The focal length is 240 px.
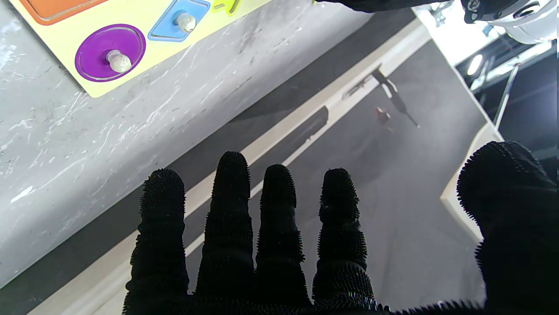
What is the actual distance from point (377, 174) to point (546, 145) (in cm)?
348.3

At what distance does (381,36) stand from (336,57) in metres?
0.245

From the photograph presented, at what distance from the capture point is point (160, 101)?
269 millimetres

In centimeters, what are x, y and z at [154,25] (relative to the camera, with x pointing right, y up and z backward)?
(-8.6, 9.6, -16.8)

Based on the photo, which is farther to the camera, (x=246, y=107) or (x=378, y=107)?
(x=378, y=107)

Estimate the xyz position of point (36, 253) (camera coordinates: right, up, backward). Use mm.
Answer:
(-349, -135, -340)

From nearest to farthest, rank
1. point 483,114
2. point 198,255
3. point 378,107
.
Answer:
point 198,255, point 378,107, point 483,114

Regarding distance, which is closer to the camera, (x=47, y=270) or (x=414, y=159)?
(x=47, y=270)

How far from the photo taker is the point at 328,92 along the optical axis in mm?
701

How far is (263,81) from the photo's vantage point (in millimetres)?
514

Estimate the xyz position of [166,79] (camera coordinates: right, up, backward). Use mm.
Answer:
(-112, 83, -243)

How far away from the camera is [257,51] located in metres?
0.364

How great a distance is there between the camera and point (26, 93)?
0.143 meters

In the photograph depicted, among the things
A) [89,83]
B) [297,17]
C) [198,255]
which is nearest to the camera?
[89,83]

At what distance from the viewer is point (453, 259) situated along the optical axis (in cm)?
74.1

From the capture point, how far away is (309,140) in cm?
64.2

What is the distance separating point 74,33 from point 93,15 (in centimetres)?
1.5

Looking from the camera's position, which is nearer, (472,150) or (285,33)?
(285,33)

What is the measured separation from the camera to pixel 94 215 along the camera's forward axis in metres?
0.395

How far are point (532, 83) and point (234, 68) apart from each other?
416.1 centimetres

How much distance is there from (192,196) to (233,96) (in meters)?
0.222

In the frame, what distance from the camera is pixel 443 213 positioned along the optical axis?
0.772 meters

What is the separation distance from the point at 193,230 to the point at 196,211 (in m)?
0.037
